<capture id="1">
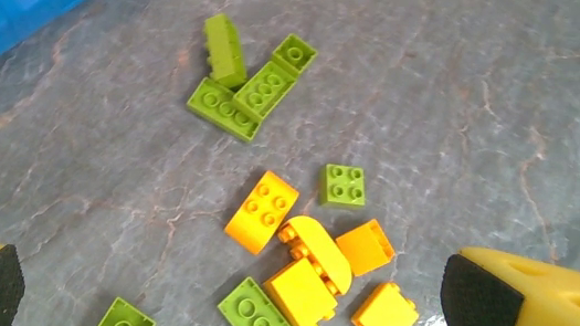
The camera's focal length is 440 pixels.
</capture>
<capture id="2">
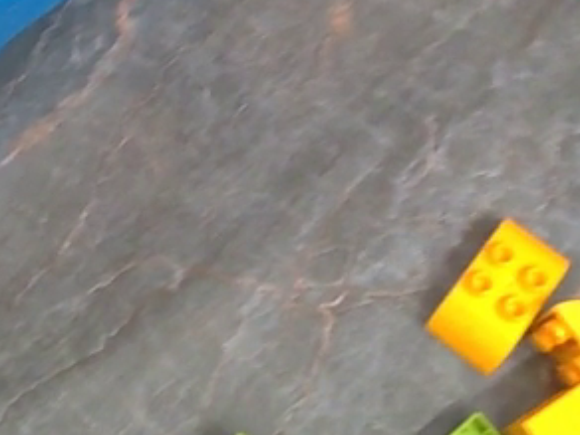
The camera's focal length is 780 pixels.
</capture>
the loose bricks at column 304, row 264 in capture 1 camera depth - 311 millimetres
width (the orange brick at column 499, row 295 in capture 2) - 34 millimetres
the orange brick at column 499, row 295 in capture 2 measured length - 59 millimetres
